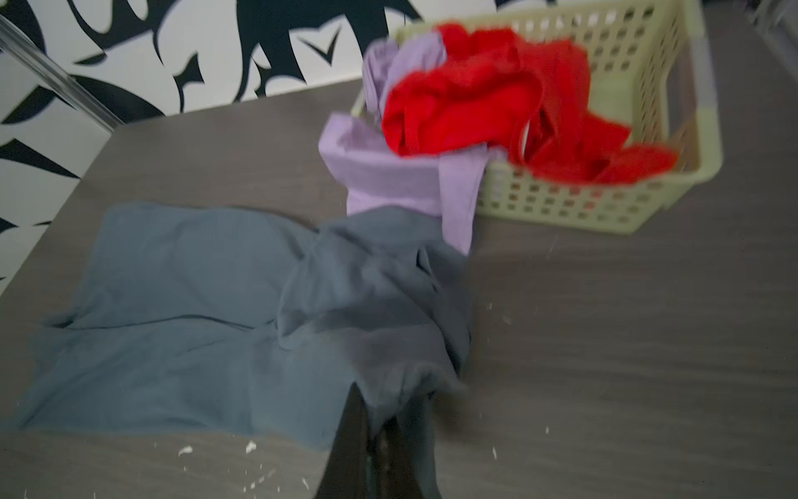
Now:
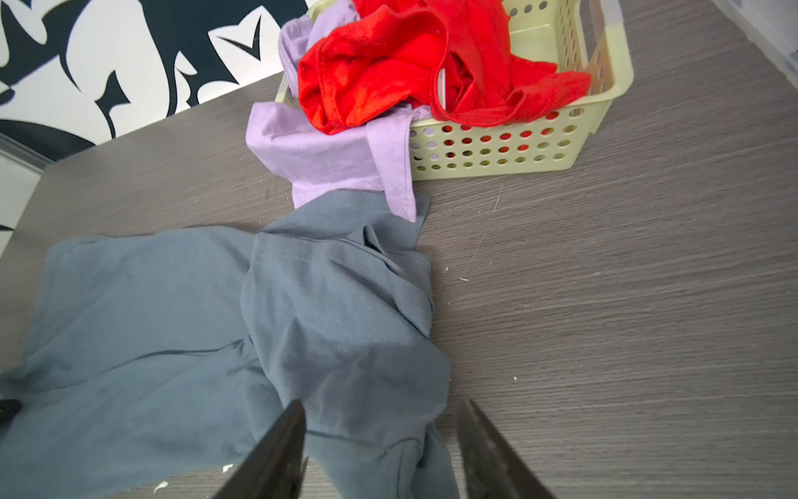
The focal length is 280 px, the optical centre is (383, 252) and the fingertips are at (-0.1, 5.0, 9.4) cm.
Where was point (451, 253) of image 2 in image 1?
[496, 291]
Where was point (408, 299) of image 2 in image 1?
[448, 326]
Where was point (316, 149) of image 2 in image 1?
[385, 168]
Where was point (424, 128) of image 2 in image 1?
[496, 170]
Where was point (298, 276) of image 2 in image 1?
[350, 277]
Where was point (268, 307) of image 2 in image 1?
[312, 297]
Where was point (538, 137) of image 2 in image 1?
[607, 200]
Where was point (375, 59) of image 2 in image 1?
[463, 99]
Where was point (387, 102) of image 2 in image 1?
[466, 140]
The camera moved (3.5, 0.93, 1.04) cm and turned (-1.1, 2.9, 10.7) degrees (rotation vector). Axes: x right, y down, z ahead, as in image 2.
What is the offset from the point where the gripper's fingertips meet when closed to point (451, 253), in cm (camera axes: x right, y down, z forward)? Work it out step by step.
In image 1: (496, 291)
Lens distortion: small
With the camera's turn undone = (496, 291) rotated by (1.1, -2.9, -10.7) degrees = (484, 265)
Disparity in x = 484 − 451 = 33 px
Pixels from centre = 484 − 383 = 101 px
Depth = (focal length × move right − pixels from centre × move ahead) ÷ disparity = (280 × 3.5 − 101 × 1.04) ÷ 33 = (980 − 105.04) ÷ 33 = 874.96 ÷ 33 = 26.5 cm
Right of the camera = (x − centre x) × depth ÷ focal length = (451 − 383) × 26.5 ÷ 280 = 6.4 cm
Down from the camera = (y − centre y) × depth ÷ focal length = (253 − 252) × 26.5 ÷ 280 = 0.1 cm
From the fingertips = (right, down, depth) − fingertips = (6.4, 0.1, 26.5) − (-0.1, 5.0, 9.4) = (6.5, -4.9, 17.1) cm
Would closing now pinch that exact spot? no
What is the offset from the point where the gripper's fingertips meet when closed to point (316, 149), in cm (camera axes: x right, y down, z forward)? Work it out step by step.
In image 1: (385, 168)
Lens distortion: small
With the camera's turn undone = (385, 168) rotated by (1.1, -2.9, -10.7) degrees = (355, 164)
Disparity in x = 355 − 316 = 39 px
Pixels from centre = 355 − 383 = -28 px
Depth = (focal length × move right − pixels from centre × move ahead) ÷ disparity = (280 × 3.5 − (-28) × 1.04) ÷ 39 = (980 − (-29.12)) ÷ 39 = 1009.12 ÷ 39 = 25.9 cm
Right of the camera ≈ -6.2 cm
Down from the camera ≈ -8.9 cm
From the fingertips = (right, down, depth) − fingertips = (-6.2, -8.9, 25.9) − (-0.1, 5.0, 9.4) = (-6.1, -13.9, 16.5) cm
Would closing now pinch that exact spot? no
